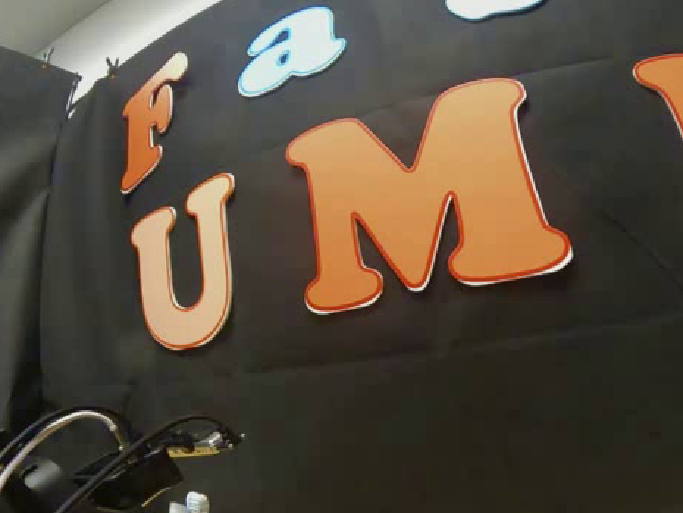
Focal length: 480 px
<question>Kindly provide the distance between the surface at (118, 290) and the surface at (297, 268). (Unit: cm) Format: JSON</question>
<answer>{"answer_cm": 51.1}</answer>
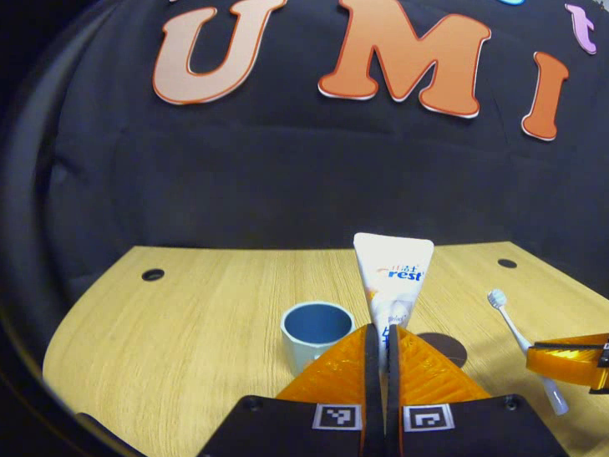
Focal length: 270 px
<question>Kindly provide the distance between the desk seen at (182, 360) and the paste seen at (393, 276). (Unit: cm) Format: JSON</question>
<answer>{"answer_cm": 40.4}</answer>
